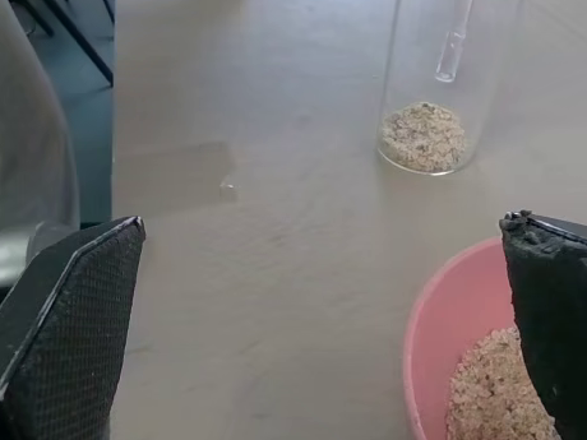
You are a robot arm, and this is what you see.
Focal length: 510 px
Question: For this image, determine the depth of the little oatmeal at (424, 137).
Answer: 30.7 cm.

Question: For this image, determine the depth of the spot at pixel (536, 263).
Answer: 8.7 cm.

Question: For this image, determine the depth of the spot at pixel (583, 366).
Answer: 7.5 cm.

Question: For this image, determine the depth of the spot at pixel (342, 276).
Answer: 25.8 cm.

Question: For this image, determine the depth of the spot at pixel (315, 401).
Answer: 21.1 cm.

